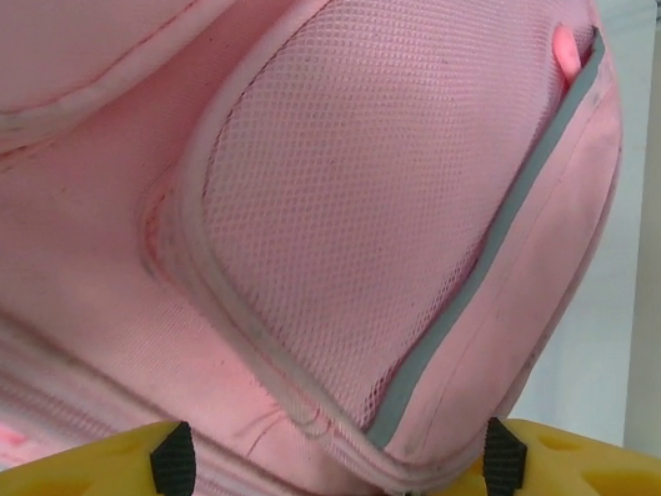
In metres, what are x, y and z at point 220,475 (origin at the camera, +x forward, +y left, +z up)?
(0.136, 0.031, -0.064)

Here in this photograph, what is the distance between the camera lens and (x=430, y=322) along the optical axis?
153 millimetres

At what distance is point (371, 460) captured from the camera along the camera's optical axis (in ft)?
0.449

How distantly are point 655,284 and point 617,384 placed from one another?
0.543 ft

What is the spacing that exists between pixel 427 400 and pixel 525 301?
2.54 inches

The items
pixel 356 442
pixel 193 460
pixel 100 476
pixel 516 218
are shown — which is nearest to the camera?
pixel 100 476

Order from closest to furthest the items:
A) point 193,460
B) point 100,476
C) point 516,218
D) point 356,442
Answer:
point 100,476, point 193,460, point 356,442, point 516,218

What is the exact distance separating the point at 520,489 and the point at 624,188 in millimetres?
643

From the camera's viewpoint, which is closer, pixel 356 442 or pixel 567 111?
pixel 356 442

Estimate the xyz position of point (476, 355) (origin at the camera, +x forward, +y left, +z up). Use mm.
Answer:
(170, -51, -38)

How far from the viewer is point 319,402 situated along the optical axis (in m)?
0.128

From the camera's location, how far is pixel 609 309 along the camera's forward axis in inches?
23.13

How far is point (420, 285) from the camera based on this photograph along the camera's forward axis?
0.150 meters

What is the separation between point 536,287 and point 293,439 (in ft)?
0.368

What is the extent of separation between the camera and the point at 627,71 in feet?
2.003

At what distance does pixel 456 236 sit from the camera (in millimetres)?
160

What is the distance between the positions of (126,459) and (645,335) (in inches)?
30.60

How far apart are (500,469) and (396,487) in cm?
7.0

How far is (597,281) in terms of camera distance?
0.560m

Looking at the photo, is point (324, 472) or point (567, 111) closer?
point (324, 472)

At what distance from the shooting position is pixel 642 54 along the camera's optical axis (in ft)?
2.115

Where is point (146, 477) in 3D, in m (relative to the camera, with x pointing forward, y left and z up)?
(0.072, 0.027, -0.034)

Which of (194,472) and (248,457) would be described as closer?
(194,472)
